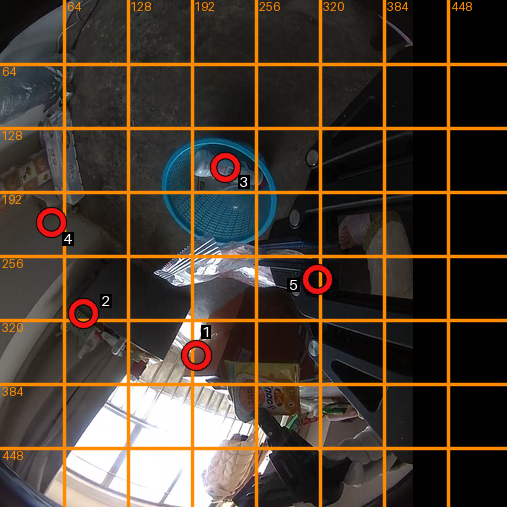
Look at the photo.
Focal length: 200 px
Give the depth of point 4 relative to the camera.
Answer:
About 88.2 centimeters.
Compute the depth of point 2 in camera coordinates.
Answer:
About 86.6 centimeters.
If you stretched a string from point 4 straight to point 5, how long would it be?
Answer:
About 130.3 centimeters.
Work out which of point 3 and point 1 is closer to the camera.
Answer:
Point 3.
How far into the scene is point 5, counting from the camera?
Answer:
About 7.4 centimeters.
